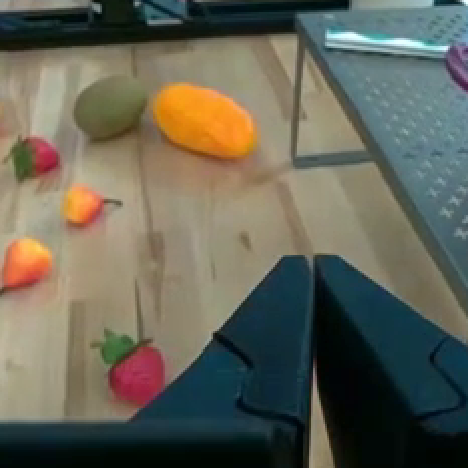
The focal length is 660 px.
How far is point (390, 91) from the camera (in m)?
0.41
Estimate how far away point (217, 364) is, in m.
0.07
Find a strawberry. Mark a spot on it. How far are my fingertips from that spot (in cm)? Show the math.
Where the fingertips would meet: pixel (322, 291), depth ~ 10.9 cm
Strawberry: pixel (133, 360), depth ~ 37.5 cm
Ahead = object depth - fingertip depth = 37.5 - 10.9 = 26.6 cm
Right of the fingertips ~ -8.3 cm
Down from the fingertips ~ 8.5 cm
Straight-line distance = sqrt(ahead**2 + right**2 + down**2) = sqrt(26.6**2 + (-8.3)**2 + 8.5**2) = 29.1 cm
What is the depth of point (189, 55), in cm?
75.4
